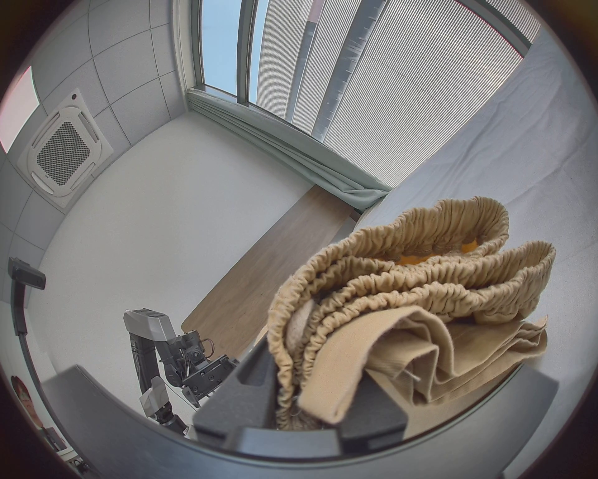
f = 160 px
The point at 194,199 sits 1.13 m from the camera.
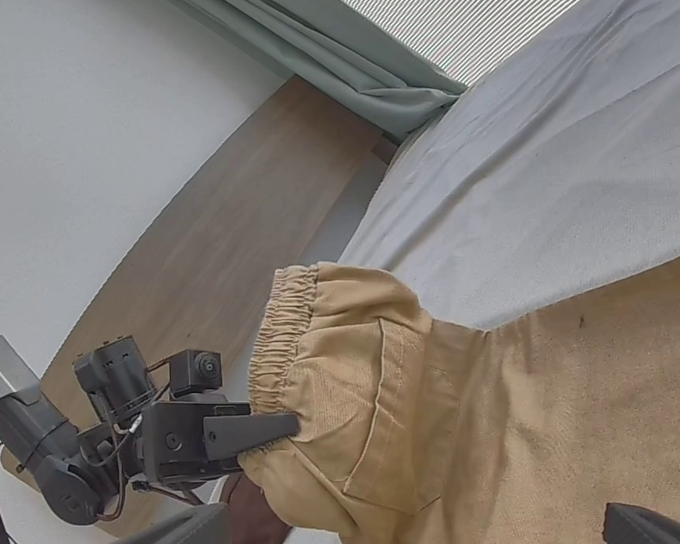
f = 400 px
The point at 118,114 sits 1.16 m from the camera.
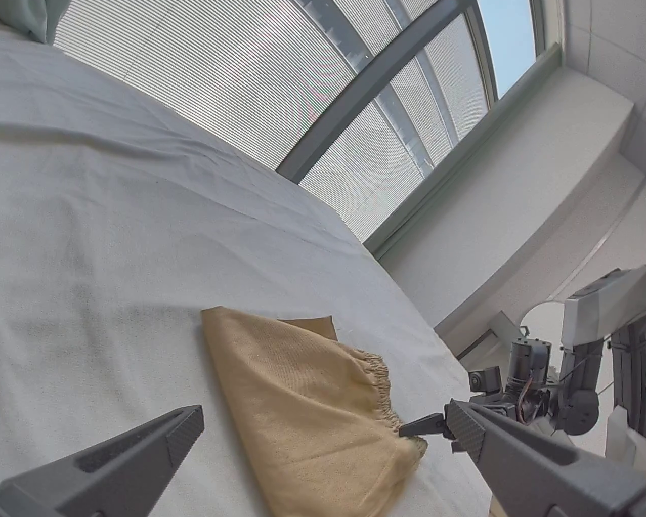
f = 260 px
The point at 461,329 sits 2.33 m from the camera.
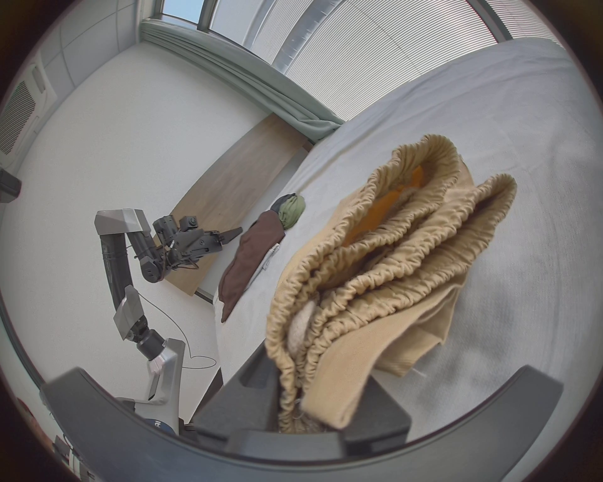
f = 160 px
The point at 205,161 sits 0.94 m from the camera.
